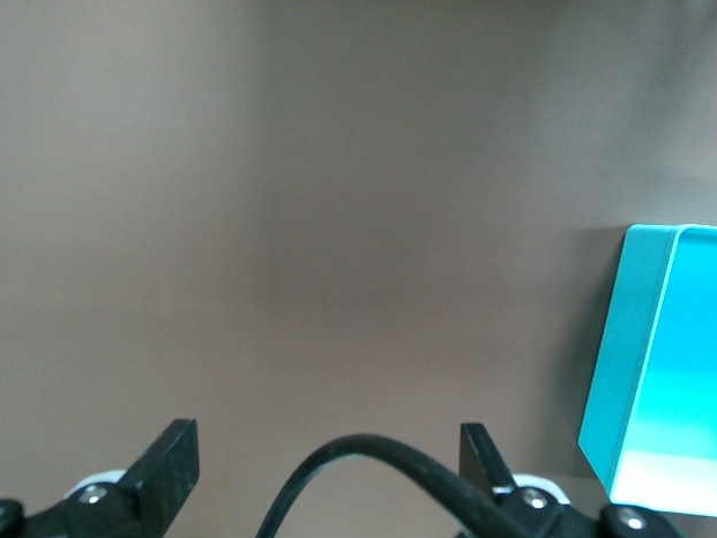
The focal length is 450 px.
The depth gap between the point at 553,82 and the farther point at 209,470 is 3.8 inches.
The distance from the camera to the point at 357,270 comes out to 19.5 inches.
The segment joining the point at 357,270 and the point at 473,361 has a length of 6.8 inches.
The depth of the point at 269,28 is 17.7 inches.
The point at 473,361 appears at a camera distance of 20.2 inches.
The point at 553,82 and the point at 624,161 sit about 4.4 inches from each other.
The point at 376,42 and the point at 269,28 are 4.3 inches apart.
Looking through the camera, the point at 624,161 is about 18.4 inches away.
